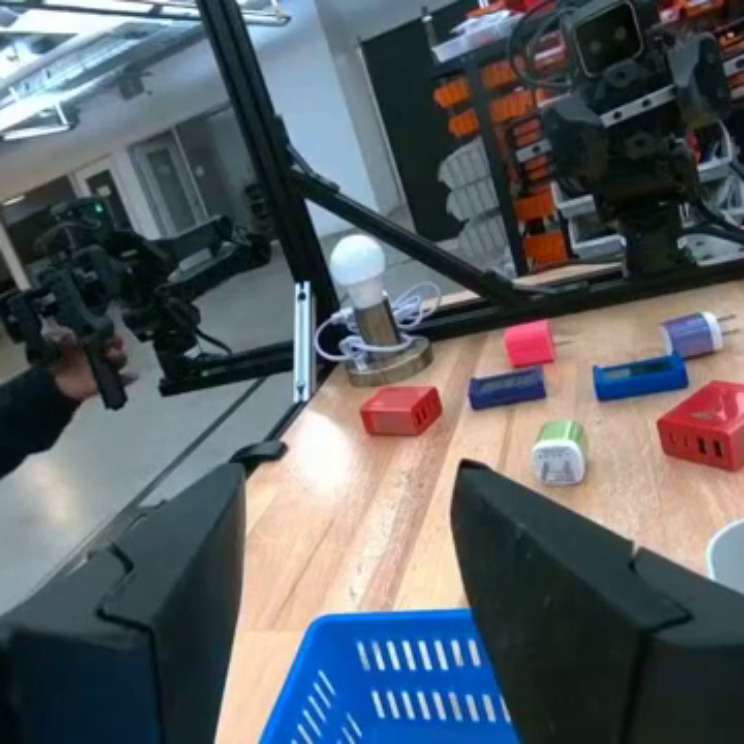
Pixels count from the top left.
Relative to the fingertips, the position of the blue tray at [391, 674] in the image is lower.
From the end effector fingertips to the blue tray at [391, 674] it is 212 mm.
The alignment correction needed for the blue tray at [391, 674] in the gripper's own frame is 36 mm right and 165 mm down.
